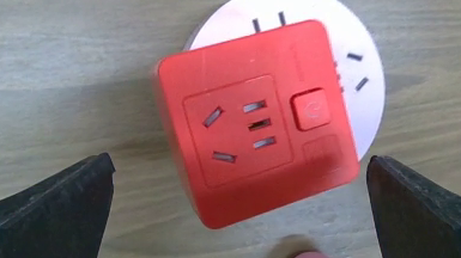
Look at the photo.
Q1. To drag the round white power strip at [280, 5] across to the red plug at [253, 108], does it go up or down in the image?
A. down B. up
A1. A

Q2. Is the red plug at [253, 108] narrow enough to fit between the fingers when they open to 4 cm?
A. Yes B. No
A2. B

